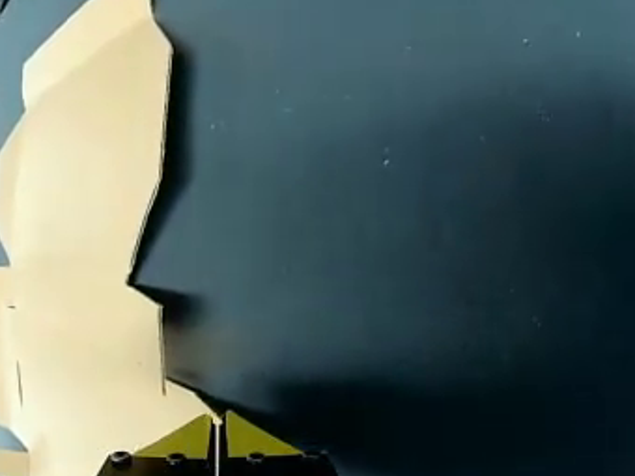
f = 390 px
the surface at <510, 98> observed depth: 3.6 inches
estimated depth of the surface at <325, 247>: 4.6 inches
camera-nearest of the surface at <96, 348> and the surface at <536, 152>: The surface at <536, 152>
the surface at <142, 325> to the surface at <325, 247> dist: 3.7 inches
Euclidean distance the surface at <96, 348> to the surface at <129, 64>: 6.1 inches
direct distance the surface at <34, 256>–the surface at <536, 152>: 11.6 inches
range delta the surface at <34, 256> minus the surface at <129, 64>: 2.2 inches
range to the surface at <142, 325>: 6.2 inches
